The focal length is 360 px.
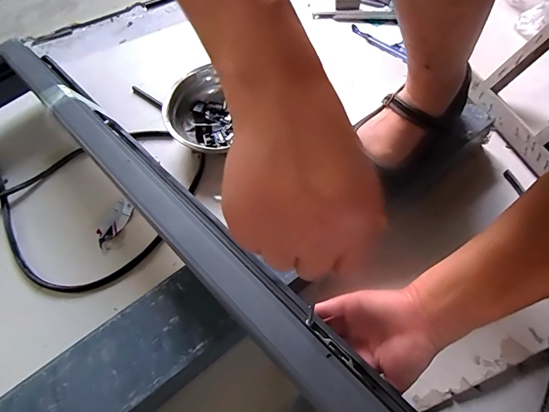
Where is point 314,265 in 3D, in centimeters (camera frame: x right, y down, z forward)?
(2.2, 3.3, 19.5)

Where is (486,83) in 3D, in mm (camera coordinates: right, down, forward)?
(338, -196, 559)

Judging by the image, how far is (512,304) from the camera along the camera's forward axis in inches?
10.62

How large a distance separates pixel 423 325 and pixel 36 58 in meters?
0.73

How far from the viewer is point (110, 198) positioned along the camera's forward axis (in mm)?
563

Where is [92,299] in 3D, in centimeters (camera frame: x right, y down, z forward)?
(-24.6, 12.6, 48.7)

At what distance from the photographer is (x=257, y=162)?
179mm

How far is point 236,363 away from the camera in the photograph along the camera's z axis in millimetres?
418

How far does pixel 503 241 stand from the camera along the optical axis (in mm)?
267

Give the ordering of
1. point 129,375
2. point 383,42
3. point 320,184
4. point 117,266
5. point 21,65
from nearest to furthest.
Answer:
point 320,184, point 129,375, point 117,266, point 21,65, point 383,42

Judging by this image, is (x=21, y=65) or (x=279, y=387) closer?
(x=279, y=387)

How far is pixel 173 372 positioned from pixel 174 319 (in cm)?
5.4

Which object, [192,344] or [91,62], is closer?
[192,344]

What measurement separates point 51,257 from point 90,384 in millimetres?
216

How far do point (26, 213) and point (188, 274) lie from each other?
32.3 centimetres

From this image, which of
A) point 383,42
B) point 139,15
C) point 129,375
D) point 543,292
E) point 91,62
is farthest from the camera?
point 139,15

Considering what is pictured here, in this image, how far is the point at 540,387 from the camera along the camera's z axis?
38.0 cm

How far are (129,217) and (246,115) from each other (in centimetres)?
42.5

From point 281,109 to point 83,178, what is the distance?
51.2cm

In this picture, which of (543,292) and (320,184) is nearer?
(320,184)

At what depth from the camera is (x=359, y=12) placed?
0.73m

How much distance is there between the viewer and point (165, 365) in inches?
14.80

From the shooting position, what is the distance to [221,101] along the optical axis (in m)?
0.64
